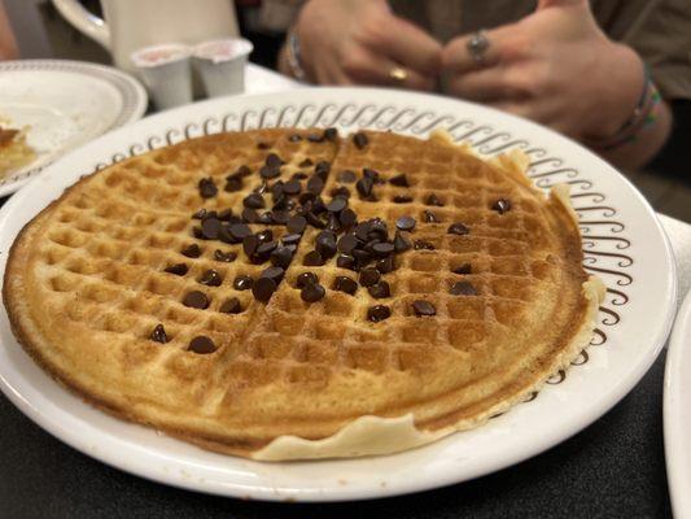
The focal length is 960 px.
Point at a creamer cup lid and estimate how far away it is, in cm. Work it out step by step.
Pixel: (223, 49)
Edge pixels: (195, 52), (253, 46)
Apparent size = √((253 - 195)² + (52 - 46)²) = 58 px
True size ≈ 4.1 cm
Distance from the camera = focal length · true size / apparent size = 960 · 4.1 / 58 = 67.9 cm
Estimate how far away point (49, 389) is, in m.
0.446
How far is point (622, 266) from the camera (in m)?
0.490
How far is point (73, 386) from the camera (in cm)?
44.5
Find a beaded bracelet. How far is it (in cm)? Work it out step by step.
Pixel: (637, 117)
Edge pixels: (606, 151), (656, 87)
Apparent size = √((656 - 606)² + (151 - 87)²) = 81 px
True size ≈ 5.9 cm
Distance from the camera = focal length · true size / apparent size = 960 · 5.9 / 81 = 69.9 cm
